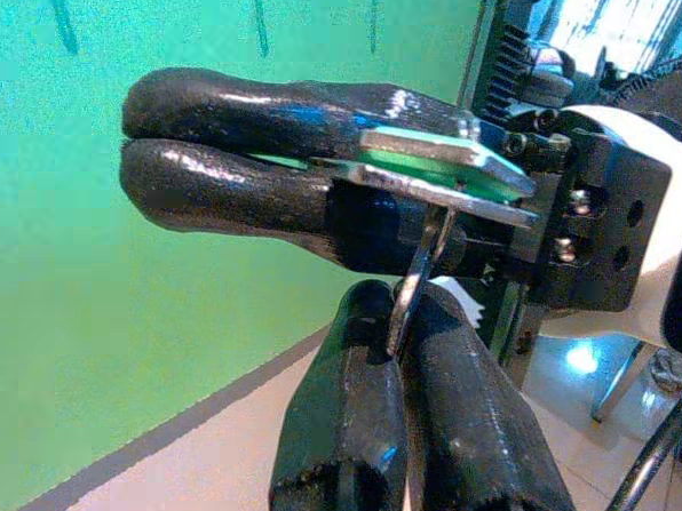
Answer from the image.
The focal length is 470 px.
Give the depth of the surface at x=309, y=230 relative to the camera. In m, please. Roughly 0.066 m
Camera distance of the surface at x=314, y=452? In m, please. Roughly 0.059 m
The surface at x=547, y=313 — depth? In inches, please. Roughly 4.3 in
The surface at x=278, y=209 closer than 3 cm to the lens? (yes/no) No
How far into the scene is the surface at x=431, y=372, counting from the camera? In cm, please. Roughly 6.8 cm
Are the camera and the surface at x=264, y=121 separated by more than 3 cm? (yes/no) Yes
